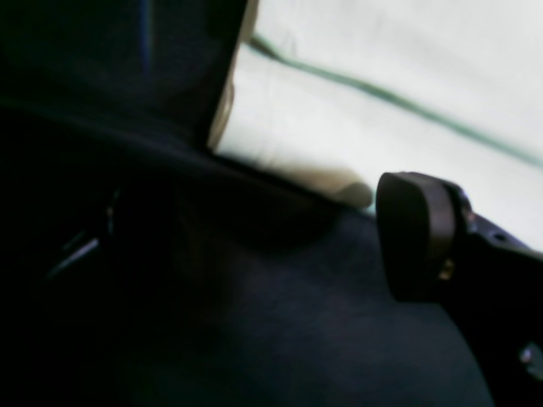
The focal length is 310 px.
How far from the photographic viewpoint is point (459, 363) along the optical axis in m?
0.162

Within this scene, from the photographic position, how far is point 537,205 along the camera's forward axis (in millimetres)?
183

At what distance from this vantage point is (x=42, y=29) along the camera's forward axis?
11.4cm

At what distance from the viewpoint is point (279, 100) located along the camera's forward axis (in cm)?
14.1

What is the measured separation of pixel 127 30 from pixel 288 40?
0.069 m

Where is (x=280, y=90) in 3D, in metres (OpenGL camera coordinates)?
(0.004, 0.052, -0.142)

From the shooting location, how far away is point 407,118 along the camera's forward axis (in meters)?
0.162

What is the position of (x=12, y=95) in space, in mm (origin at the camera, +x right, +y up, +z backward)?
(-90, 38, -109)

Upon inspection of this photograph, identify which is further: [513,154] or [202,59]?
[513,154]

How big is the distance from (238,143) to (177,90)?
33 mm

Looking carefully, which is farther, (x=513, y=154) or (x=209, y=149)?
(x=513, y=154)

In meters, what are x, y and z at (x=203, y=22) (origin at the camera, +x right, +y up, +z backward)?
(-0.029, 0.078, -0.133)

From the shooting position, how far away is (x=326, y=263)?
14.6 centimetres

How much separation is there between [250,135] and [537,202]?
0.604 ft

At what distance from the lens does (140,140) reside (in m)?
0.122

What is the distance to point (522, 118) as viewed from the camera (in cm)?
18.6

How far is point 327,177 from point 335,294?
0.187 ft

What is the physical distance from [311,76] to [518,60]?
5.79 inches

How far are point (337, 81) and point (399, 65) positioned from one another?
40 millimetres

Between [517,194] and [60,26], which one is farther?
[517,194]

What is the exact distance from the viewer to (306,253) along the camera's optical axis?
0.471 feet
